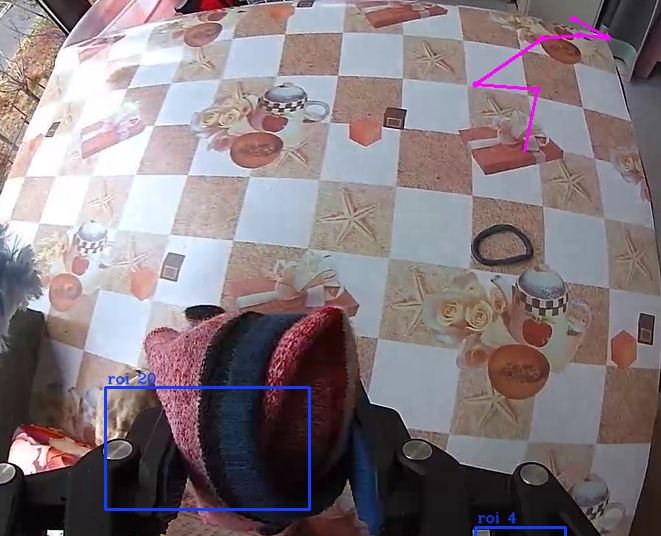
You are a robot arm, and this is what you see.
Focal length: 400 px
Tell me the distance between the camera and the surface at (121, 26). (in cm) 64.8
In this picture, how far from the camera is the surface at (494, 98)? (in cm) 34.7
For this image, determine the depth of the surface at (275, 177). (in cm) 35.1
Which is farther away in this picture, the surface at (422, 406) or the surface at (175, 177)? surface at (175, 177)
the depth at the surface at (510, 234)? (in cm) 30.7
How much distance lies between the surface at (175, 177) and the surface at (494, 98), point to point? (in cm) 32.9
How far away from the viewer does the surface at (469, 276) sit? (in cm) 30.3
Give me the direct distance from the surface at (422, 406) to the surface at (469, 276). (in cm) 10.6
